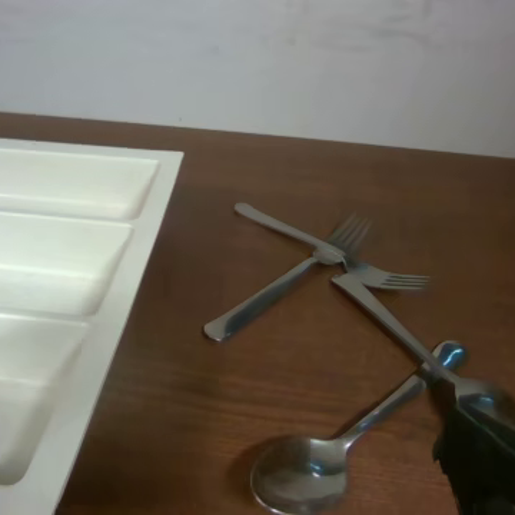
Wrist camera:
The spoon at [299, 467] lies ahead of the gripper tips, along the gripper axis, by 4.1 inches.
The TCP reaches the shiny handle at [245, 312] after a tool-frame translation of 0.8 inches to the right, 4.2 inches down and 8.7 inches forward.
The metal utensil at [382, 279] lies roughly 12.3 inches from the fingertips.
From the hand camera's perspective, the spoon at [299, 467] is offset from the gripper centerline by 5.2 inches down.
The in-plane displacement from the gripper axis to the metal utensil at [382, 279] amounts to 5.3 inches to the right and 4.0 inches down.
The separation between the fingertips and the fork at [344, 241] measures 13.6 inches.
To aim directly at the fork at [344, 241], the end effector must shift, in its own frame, down.
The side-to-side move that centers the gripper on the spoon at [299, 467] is 1.8 inches to the right.
